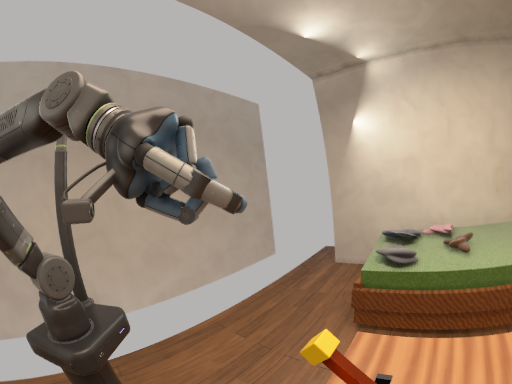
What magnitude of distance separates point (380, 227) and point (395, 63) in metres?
2.236

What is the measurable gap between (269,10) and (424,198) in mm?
2680

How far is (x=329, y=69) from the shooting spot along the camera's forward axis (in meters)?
2.574

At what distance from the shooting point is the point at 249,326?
1.605m

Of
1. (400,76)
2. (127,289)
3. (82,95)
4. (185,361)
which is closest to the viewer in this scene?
(82,95)

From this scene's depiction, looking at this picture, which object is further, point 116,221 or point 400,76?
point 400,76

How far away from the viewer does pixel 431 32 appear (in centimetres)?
134.8

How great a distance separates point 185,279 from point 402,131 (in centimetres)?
331.4

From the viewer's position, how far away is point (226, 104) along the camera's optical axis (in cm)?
318.9

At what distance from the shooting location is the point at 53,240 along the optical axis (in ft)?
4.301

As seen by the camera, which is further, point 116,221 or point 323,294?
point 323,294

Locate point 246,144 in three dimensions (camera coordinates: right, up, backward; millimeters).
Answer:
(-159, 794, -3467)

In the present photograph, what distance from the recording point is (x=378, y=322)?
3.924ft

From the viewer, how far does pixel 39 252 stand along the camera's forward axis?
0.979 feet

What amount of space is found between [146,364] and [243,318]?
993 mm

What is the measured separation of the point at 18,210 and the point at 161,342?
180.5cm

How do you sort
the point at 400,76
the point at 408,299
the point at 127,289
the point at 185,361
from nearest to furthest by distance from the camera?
the point at 408,299
the point at 185,361
the point at 127,289
the point at 400,76

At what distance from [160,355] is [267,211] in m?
2.879

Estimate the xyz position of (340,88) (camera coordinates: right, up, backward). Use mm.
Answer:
(1213, 1486, -2614)

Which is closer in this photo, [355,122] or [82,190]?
[82,190]

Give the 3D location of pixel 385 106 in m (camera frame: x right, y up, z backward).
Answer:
(1.687, 1.114, -2.235)

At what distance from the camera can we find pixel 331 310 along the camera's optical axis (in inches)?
65.56

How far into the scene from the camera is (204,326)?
1628 mm
